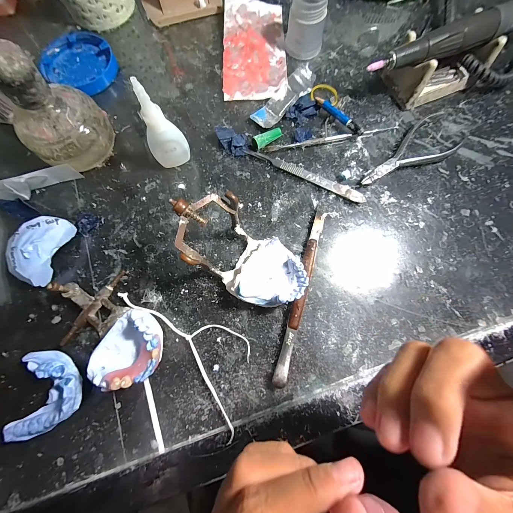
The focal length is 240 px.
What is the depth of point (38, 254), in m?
0.204
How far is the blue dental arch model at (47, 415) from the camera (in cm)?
19.0
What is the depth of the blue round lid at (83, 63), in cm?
27.8
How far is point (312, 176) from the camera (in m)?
0.244
